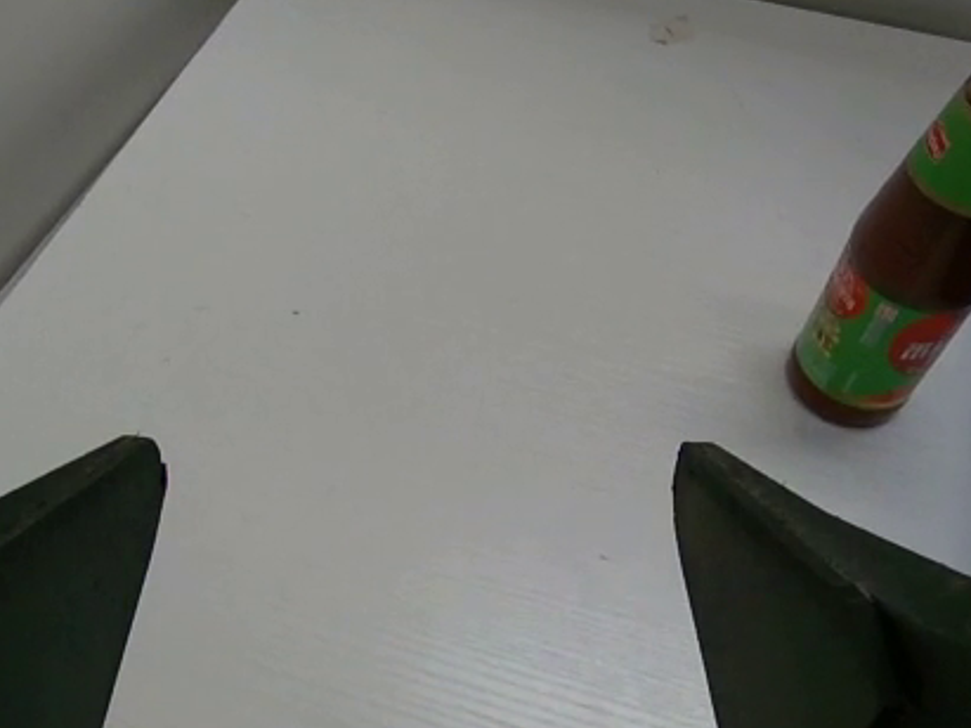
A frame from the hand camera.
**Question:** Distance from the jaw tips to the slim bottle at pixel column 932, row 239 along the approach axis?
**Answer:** Roughly 15.4 cm.

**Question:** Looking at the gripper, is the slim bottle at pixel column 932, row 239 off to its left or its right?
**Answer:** Right.

